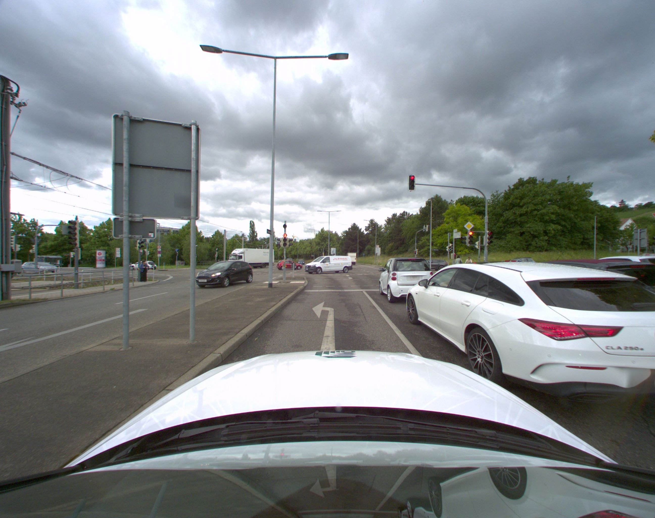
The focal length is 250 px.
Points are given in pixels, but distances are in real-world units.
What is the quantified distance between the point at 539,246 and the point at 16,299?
66315 mm

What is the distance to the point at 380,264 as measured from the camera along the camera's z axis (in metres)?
56.9

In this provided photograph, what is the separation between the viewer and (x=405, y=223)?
74156 mm

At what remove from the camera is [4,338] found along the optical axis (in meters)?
4.91

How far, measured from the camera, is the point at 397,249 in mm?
79142

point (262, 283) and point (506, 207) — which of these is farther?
point (506, 207)

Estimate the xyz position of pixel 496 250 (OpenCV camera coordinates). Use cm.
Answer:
(3442, -156, 5126)

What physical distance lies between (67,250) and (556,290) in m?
88.2

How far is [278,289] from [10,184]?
10537mm

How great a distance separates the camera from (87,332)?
209 inches

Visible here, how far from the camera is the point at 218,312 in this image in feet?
20.9

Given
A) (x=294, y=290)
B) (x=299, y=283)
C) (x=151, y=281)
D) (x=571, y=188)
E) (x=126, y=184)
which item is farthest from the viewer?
(x=571, y=188)

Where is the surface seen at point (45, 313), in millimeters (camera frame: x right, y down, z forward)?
(-8572, 1641, 7337)

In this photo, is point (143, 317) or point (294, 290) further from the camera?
point (294, 290)

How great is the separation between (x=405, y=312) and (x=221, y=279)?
33.9ft

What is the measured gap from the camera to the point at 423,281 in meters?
4.97

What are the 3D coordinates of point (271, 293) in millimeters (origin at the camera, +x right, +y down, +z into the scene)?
(-2466, 1423, 9959)

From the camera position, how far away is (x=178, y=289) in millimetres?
12793

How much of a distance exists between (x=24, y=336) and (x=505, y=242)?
207 ft

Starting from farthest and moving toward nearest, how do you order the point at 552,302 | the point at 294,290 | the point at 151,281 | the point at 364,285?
the point at 151,281 → the point at 364,285 → the point at 294,290 → the point at 552,302

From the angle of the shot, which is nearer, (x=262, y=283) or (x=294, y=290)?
(x=294, y=290)

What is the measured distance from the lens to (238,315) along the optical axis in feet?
19.5

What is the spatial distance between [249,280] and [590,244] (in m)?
65.7
